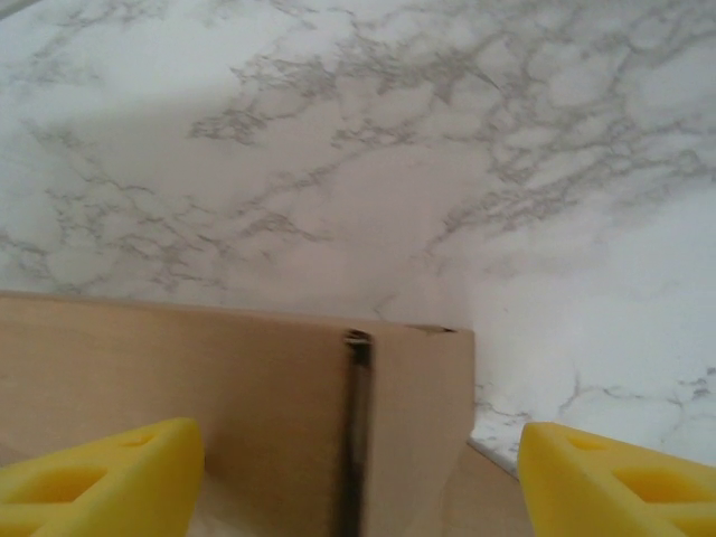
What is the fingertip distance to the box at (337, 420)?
Roughly 9 mm.

